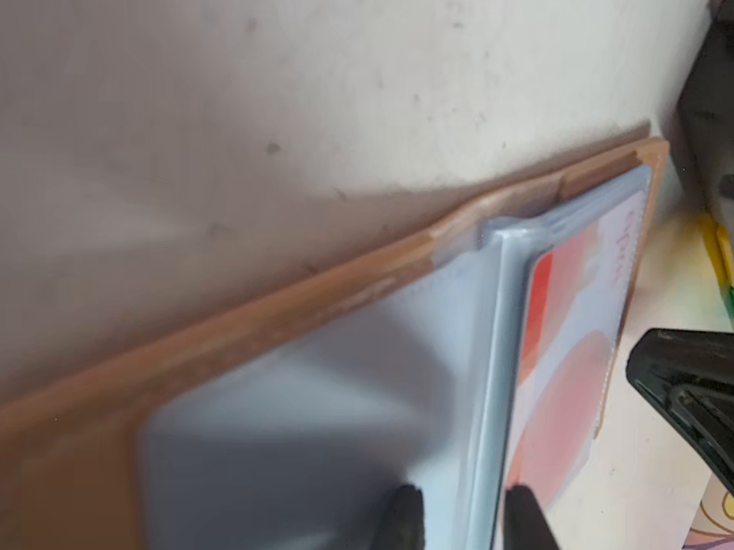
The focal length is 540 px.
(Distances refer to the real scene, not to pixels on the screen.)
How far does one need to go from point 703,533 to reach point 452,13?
864 millimetres

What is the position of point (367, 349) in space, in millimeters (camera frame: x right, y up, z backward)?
(1, -10, -79)

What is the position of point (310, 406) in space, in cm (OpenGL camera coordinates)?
(-0.7, -1.6, -7.5)

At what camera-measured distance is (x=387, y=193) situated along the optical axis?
8.1 cm

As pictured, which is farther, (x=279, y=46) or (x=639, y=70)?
(x=639, y=70)

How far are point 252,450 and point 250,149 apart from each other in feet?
0.112

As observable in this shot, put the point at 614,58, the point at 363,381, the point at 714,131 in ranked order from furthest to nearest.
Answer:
the point at 714,131, the point at 614,58, the point at 363,381

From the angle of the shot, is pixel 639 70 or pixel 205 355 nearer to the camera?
pixel 205 355

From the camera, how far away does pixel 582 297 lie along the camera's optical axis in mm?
119

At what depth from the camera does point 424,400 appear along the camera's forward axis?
0.094m

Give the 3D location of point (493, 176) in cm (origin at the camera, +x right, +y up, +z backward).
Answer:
(2.4, 1.7, -9.7)

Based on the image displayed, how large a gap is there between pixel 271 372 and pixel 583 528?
23.5 centimetres

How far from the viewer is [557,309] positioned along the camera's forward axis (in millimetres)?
110

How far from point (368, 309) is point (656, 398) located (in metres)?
0.126

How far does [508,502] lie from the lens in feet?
0.292

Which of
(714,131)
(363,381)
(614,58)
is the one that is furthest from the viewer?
(714,131)

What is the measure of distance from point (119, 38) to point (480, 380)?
0.080 meters

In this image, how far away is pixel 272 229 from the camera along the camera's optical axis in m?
0.071

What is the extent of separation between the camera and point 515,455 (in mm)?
123

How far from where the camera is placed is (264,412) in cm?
7.0

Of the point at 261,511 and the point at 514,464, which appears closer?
the point at 261,511

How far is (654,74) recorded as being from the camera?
13.1 cm

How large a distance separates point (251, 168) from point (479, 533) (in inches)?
4.03
